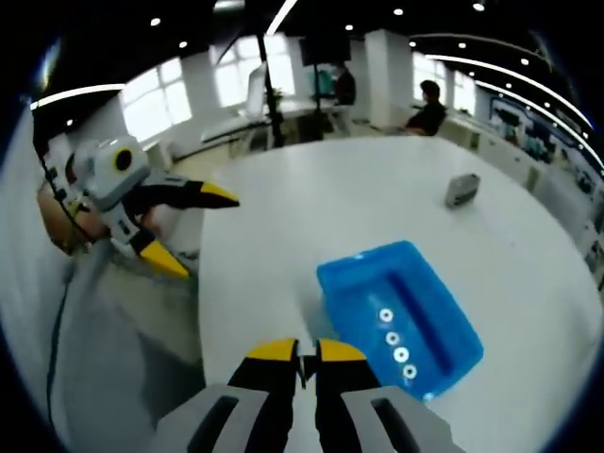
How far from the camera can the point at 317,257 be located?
0.29m

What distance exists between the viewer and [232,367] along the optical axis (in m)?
0.18

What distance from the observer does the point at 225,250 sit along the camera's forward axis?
12.42 inches

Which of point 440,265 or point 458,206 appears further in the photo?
point 458,206

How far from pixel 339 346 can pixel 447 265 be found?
0.26 m

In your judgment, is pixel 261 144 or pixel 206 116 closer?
pixel 261 144

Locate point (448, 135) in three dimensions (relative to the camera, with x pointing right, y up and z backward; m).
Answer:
(2.247, 1.662, -2.186)

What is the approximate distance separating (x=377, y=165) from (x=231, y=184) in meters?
0.41

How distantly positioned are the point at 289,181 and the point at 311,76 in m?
1.70

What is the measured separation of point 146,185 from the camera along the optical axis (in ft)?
0.56

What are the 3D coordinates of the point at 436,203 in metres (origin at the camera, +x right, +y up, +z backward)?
(0.291, 0.085, -0.368)

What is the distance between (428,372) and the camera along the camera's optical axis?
149mm

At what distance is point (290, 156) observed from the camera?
2.002 feet

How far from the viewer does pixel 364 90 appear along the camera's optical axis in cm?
326.6

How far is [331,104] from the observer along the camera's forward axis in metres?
1.86

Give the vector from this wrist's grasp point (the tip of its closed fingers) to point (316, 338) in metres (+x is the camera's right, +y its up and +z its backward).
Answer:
(0.009, -0.044, -0.077)

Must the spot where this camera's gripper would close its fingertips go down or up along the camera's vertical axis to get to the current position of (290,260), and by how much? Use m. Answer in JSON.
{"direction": "up", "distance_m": 0.034}

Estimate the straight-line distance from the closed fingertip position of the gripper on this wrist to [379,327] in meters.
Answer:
0.11

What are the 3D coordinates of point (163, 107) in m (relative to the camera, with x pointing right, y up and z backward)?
(-2.950, 2.824, -2.672)

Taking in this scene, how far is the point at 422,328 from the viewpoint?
187 mm

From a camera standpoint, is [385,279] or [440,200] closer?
[385,279]

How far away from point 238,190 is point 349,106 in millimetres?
2193

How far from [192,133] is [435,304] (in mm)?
4670

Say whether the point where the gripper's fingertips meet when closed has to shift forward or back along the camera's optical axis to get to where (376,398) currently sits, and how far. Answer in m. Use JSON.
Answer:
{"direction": "back", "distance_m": 0.078}

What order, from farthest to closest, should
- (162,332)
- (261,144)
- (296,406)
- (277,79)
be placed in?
(277,79) > (261,144) > (162,332) > (296,406)

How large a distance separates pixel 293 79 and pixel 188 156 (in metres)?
2.79

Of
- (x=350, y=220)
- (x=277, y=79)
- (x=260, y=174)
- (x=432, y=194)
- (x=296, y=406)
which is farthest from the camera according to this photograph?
(x=277, y=79)
